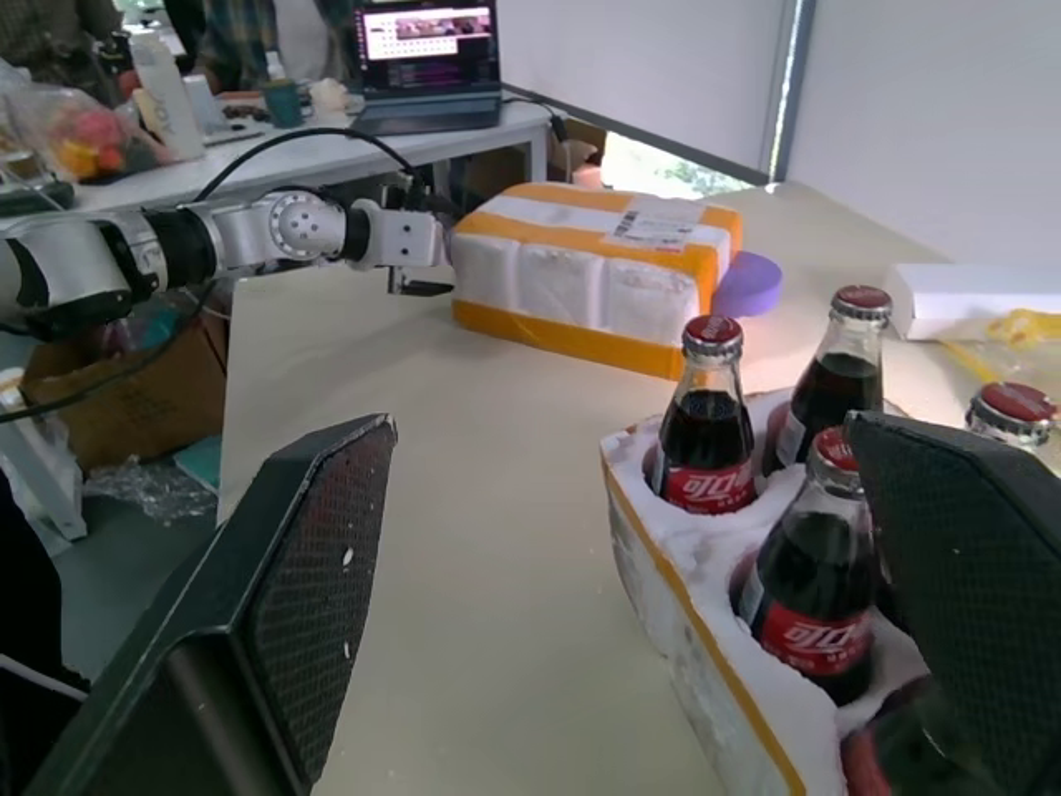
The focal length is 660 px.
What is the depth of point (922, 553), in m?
0.083
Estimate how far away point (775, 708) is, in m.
0.235
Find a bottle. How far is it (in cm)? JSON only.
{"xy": [698, 468], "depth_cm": 32.0}
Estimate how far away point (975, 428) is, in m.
0.252
